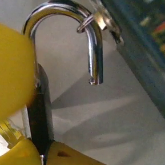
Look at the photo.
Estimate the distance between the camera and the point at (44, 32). Around 0.118 m
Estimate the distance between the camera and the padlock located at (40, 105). Around 0.084 m
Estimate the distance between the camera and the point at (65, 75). Around 0.116 m
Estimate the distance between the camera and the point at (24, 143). Around 0.087 m
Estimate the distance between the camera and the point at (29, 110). Around 0.084 m
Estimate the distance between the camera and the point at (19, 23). Around 0.120 m
